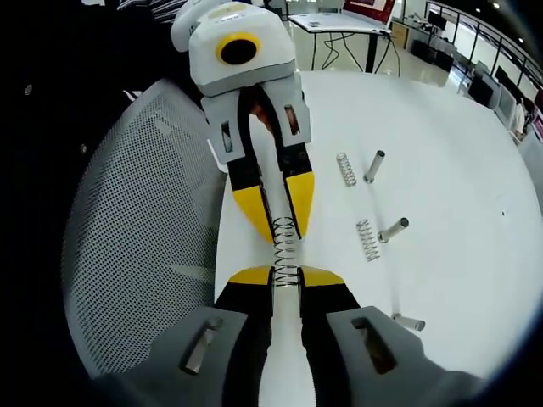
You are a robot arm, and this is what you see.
Taking depth into account, the surface at 340,155 and the surface at 391,224 are 13 cm apart.
Along the camera's viewing axis, the surface at 426,150 is 27 cm out.
From where the picture was taken, the surface at 386,297 is about 16 cm away.
Ranking the surface at 405,175 and the surface at 391,224 by depth, the farther comes out as the surface at 405,175.
The distance from the camera to the surface at 340,155 comes out to 27 cm.
